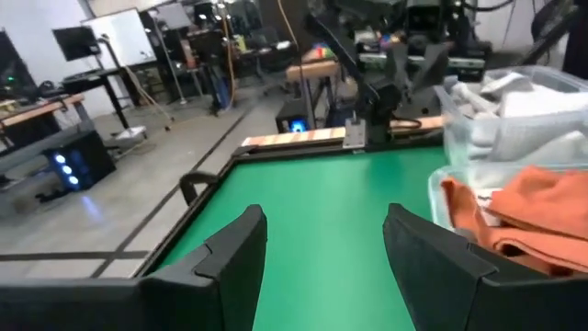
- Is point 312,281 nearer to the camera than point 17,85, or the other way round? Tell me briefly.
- Comparing point 17,85 and point 312,281, the smaller distance from the camera belongs to point 312,281.
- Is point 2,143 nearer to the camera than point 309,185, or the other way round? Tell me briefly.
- Comparing point 309,185 and point 2,143, the smaller distance from the camera belongs to point 309,185.
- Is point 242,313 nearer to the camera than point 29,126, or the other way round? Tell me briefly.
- Comparing point 29,126 and point 242,313, the smaller distance from the camera belongs to point 242,313.
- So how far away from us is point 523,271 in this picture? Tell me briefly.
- From the viewpoint of this photo, point 523,271 is 2.4 inches away.
